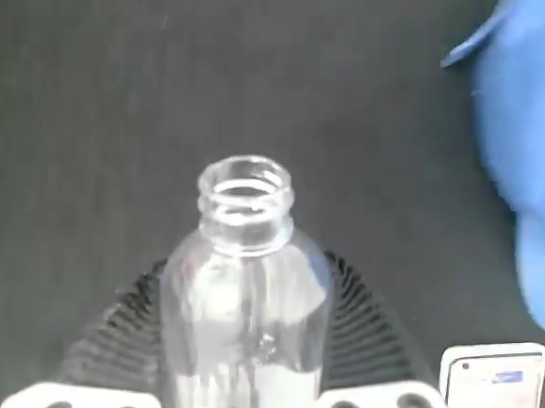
Range to the spot at pixel (408,236)?
Answer:
roughly 25.4 centimetres
How far into the scene is the spot at pixel (355,57), counting from the camera?
Answer:
roughly 23.3 centimetres
the depth at the spot at pixel (213,105)?
Answer:
roughly 22.2 centimetres
The spot at pixel (347,223) — depth?
Answer:
roughly 24.5 centimetres
How far is the spot at pixel (355,57) from the spot at pixel (213,105)?
Answer:
roughly 8.1 centimetres
